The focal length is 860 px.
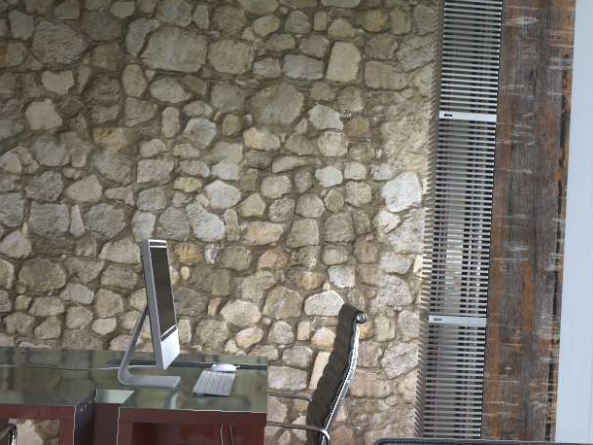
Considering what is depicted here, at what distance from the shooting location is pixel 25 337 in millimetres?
4559

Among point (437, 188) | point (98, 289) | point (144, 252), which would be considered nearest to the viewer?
point (437, 188)

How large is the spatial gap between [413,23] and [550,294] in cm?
326

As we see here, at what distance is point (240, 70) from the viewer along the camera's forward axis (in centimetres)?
465

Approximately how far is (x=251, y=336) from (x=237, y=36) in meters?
1.60

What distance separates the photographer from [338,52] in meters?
4.66

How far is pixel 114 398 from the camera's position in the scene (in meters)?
2.78

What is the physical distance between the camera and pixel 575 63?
1690 millimetres

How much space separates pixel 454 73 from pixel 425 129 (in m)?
3.04

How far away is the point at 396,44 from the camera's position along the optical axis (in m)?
4.67

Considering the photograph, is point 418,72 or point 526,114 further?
point 418,72

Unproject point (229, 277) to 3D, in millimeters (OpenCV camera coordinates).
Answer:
(-351, 292, 4610)

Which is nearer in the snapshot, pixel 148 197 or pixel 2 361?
pixel 2 361

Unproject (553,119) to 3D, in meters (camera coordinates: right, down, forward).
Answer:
(0.51, -0.20, 1.68)

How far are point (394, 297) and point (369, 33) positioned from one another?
144cm

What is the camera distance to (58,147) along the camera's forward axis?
4598 mm

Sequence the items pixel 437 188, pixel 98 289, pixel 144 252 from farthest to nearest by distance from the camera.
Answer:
pixel 98 289, pixel 144 252, pixel 437 188

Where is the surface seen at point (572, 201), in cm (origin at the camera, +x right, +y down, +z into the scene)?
(55, -4, 168)

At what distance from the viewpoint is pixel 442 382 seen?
1656 mm

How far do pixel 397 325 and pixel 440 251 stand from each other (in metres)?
3.02

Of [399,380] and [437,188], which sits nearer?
[437,188]

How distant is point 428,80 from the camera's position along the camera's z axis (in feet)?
15.3

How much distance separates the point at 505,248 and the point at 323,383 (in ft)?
4.90
